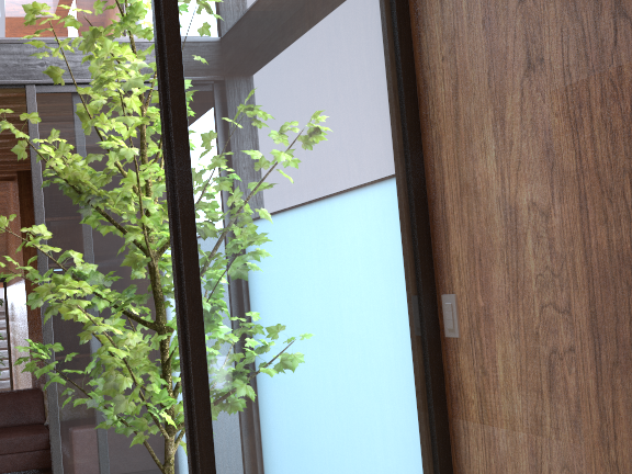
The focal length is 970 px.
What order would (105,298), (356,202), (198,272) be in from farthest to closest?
1. (105,298)
2. (356,202)
3. (198,272)

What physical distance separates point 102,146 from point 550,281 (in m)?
1.85

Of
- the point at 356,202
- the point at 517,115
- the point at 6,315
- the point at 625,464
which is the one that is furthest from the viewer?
the point at 6,315

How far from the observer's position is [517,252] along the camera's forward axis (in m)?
2.54

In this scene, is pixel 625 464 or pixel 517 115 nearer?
pixel 625 464

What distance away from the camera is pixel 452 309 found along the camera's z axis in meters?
2.86

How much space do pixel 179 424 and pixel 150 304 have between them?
1.13 metres

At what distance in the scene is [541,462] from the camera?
2.50 metres

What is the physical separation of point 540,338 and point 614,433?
0.33 m

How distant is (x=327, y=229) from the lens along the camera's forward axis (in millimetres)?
2869

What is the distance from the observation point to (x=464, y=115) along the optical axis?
274cm

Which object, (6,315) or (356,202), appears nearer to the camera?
(356,202)

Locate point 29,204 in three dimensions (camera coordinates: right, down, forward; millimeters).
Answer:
(-2337, -264, 7777)

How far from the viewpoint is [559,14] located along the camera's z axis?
2309mm

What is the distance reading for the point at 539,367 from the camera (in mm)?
2480

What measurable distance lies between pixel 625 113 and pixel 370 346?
109 centimetres

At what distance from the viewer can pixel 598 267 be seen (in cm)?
224

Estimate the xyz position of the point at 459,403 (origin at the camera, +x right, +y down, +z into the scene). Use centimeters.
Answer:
(41, 48, 287)

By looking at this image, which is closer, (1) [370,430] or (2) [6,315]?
(1) [370,430]

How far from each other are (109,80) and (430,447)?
61.0 inches

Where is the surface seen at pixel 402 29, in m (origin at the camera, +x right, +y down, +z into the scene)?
(0.26, -0.63, 2.98)

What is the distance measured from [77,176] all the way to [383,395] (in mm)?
1546

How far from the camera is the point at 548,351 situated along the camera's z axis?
244 centimetres
